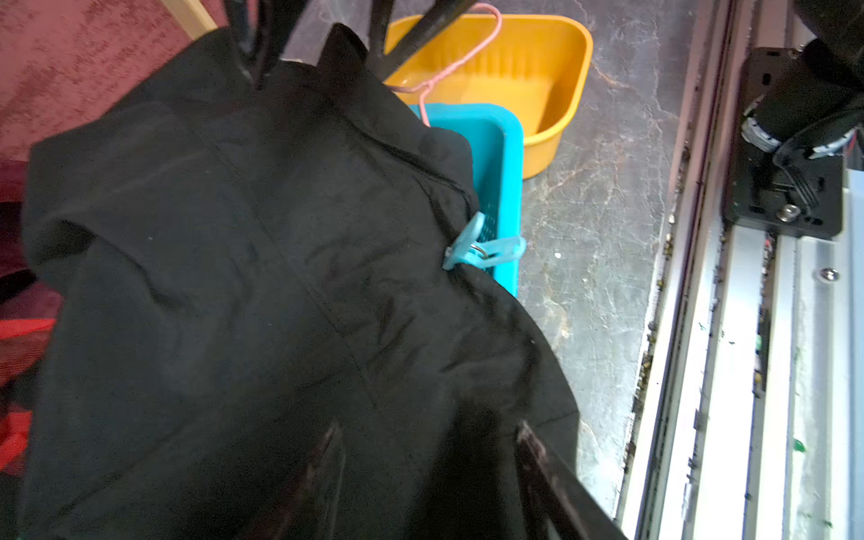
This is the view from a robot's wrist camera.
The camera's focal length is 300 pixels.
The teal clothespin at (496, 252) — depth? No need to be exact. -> 6 in
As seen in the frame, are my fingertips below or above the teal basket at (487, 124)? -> below
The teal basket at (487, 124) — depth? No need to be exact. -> 9 in
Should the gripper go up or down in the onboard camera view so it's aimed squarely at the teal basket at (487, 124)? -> up
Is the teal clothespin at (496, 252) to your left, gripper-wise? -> no
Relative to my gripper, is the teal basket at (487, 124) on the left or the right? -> right
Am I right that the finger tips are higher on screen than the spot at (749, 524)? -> yes
